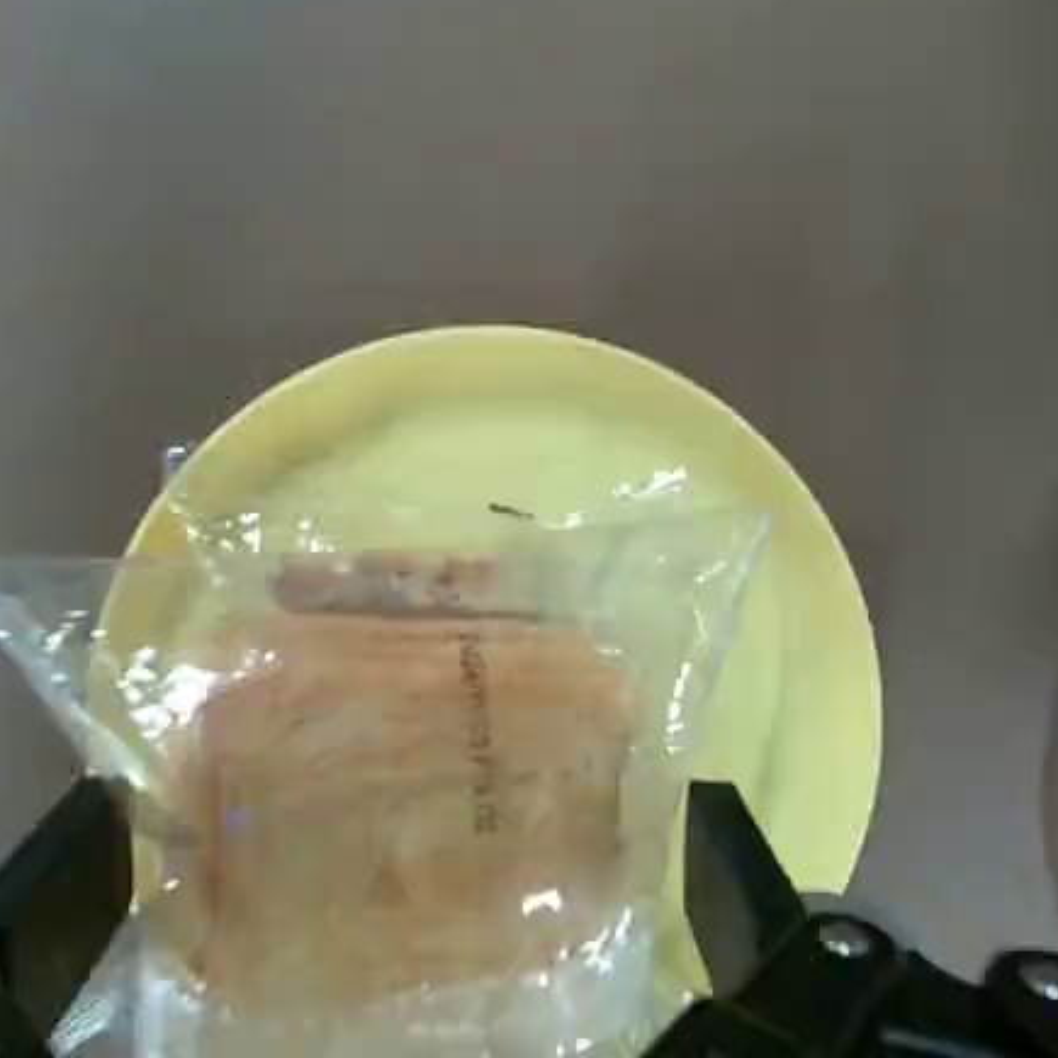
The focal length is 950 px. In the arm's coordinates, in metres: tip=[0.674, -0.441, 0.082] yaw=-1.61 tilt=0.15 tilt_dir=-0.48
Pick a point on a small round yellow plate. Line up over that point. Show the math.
Small round yellow plate: pixel (806, 682)
Going straight down, the gripper lands at: (414, 793)
Gap right in the image ≈ 0.096 m
Gap up in the image ≈ 0.004 m
Image right, in the arm's axes = (cos(yaw), sin(yaw)) = (cos(-1.61), sin(-1.61)) = (-0.039, -0.999)
Image up, in the arm's axes = (-sin(yaw), cos(yaw)) = (0.999, -0.039)
Move = gap right × image right + gap up × image up = 0.096 × (-0.039, -0.999) + 0.004 × (0.999, -0.039) = (0.000, -0.096) m
New position = tip + move = (0.674, -0.441) + (0.000, -0.096) = (0.674, -0.537) m
Length of the move = √(0.000² + (-0.096)²) = 0.096 m
Lined up before the move (within 0.02 m)? 0.096 ≥ 0.02, so no
